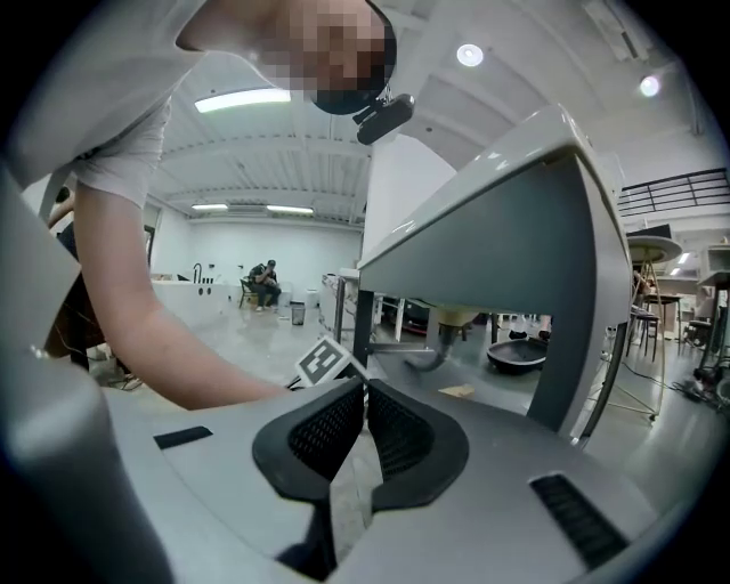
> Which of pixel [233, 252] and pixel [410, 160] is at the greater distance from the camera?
pixel [233, 252]
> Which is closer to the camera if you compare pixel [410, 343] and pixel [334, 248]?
pixel [410, 343]
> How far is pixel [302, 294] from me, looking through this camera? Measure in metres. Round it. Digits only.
4.7
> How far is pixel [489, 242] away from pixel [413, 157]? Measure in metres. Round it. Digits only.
3.7
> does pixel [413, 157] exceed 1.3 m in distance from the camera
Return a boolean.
True
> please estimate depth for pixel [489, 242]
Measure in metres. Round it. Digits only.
0.1
